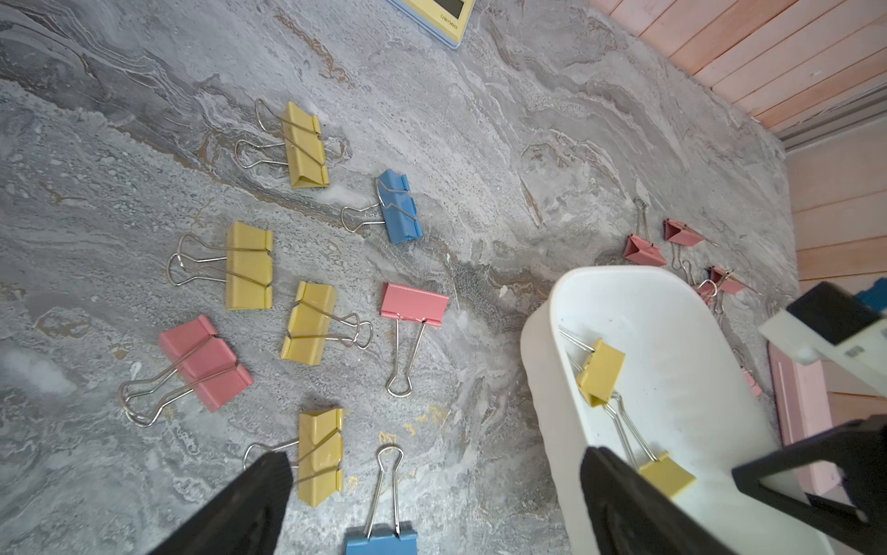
<question>If only the left half of the picture were blacked out, would the yellow binder clip located at x=247, y=270 be mostly blacked out too? Return JSON.</question>
<answer>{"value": "yes"}</answer>
<question>With the picture turned half a revolution, where would the pink clip located at x=214, y=357 lie relative to the gripper, right or left? Return JSON.</question>
<answer>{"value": "right"}</answer>
